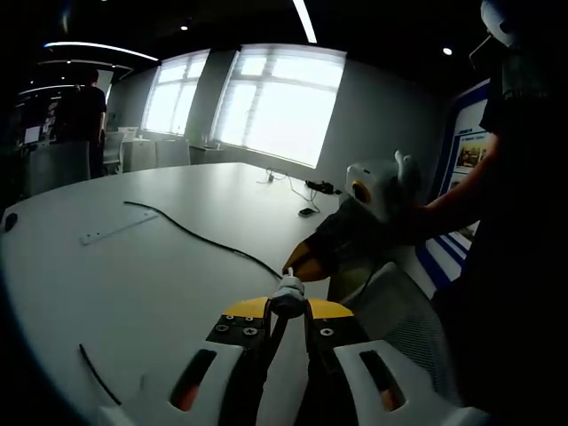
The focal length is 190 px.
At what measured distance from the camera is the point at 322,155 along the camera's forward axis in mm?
2250

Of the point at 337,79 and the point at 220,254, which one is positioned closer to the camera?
the point at 220,254

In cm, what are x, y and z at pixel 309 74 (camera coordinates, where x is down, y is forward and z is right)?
(-193.0, 205.4, 30.3)

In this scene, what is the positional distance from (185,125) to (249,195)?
2875 mm

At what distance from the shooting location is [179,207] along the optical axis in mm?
628

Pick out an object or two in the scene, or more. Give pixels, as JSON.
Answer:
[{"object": "gland", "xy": [286, 291]}]

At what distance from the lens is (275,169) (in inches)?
97.83

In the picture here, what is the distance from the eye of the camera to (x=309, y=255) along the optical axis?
0.232m

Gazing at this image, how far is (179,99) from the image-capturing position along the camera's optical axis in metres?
2.734

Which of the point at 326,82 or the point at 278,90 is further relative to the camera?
the point at 278,90

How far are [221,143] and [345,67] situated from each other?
2150mm

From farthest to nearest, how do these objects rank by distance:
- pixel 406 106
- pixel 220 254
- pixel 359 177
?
1. pixel 406 106
2. pixel 220 254
3. pixel 359 177

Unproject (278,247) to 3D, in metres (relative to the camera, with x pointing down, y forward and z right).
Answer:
(0.100, 0.578, -0.028)

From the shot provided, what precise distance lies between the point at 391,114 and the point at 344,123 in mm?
640

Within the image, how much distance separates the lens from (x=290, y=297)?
105mm

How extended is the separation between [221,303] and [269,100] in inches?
105.95

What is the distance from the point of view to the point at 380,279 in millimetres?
325

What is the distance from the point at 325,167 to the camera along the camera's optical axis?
2278 millimetres
